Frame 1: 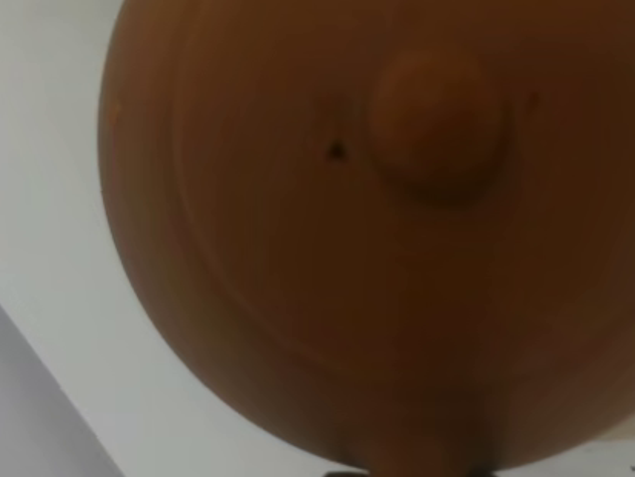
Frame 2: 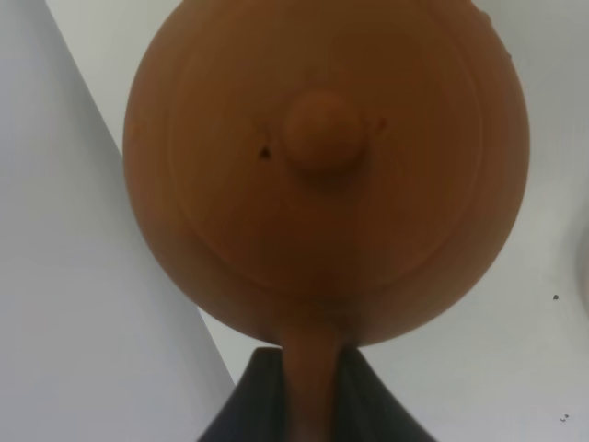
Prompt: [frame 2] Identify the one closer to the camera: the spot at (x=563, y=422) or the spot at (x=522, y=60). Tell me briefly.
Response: Closer: the spot at (x=522, y=60)

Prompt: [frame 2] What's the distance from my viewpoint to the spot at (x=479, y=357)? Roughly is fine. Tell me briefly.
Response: Maybe 24 cm.

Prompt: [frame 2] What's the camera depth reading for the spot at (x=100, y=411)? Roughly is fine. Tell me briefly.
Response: About 33 cm from the camera.

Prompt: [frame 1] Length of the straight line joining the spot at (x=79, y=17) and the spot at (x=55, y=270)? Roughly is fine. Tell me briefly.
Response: approx 12 cm

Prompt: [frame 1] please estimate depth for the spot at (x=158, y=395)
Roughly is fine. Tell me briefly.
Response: The spot at (x=158, y=395) sits about 40 cm away.

